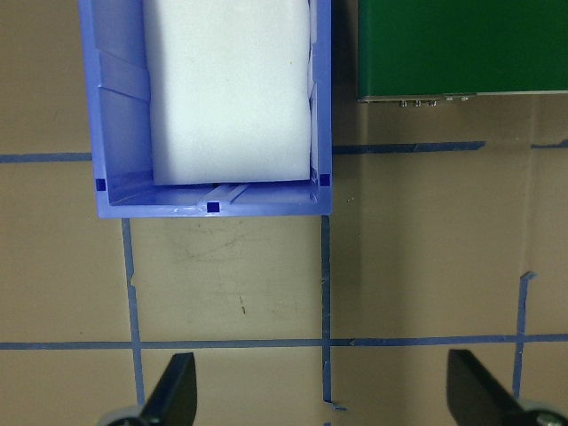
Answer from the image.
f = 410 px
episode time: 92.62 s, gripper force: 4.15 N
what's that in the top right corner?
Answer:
A flat green panel or box
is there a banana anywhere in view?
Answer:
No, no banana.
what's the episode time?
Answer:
92.62 s
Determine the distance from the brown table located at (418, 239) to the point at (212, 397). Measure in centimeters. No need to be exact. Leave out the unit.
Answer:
33
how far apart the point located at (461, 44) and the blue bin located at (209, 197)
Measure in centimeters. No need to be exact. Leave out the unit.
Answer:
27
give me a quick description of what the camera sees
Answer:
A blue plastic bin with a white pad inside sits on a tan surface marked with blue tape lines, with a green object at the upper right and dark gripper fingers at the bottom.
